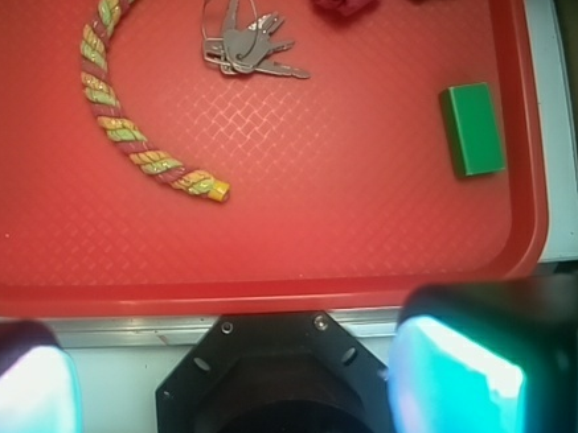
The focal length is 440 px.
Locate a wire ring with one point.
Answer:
(246,42)

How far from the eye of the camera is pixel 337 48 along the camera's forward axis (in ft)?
1.00

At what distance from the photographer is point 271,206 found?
295 millimetres

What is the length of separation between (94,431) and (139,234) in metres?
0.14

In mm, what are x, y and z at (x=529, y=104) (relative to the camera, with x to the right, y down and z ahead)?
(166, -76, 305)

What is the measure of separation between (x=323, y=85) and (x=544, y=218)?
17.6 centimetres

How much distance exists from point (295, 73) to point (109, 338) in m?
0.22

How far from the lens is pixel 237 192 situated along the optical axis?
0.957 feet

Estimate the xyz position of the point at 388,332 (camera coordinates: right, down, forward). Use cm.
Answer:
(6.7, 7.9, 30.7)

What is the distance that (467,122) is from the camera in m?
0.30

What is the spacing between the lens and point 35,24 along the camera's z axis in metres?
0.28

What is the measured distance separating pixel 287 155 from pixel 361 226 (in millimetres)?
70

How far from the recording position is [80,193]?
27.8 cm

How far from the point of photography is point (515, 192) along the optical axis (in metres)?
0.32

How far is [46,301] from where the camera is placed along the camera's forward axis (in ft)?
0.87

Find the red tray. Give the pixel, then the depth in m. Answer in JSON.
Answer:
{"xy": [237, 269], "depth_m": 0.291}

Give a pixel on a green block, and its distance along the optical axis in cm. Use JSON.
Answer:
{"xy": [472, 130], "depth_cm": 30.1}
